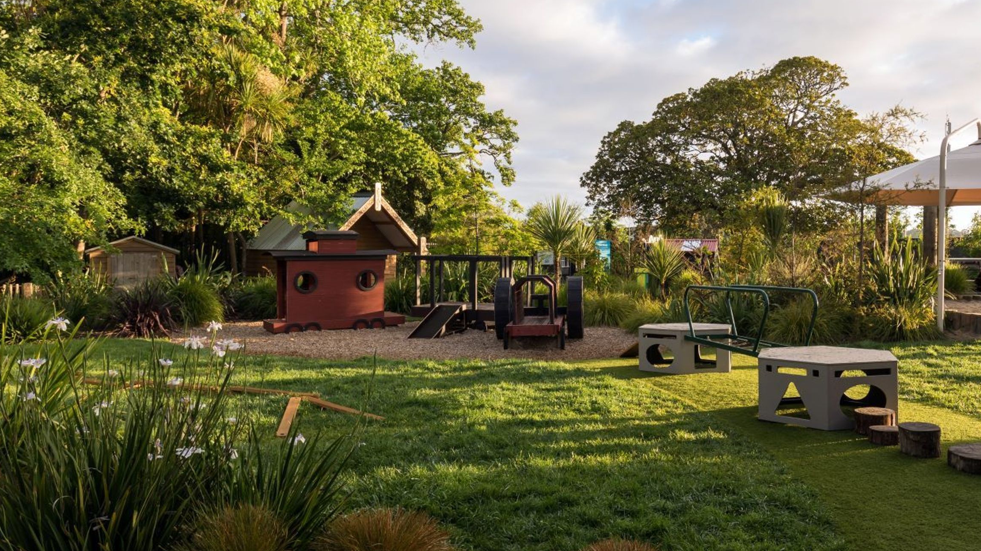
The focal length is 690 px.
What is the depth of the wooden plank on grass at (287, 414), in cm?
458.2
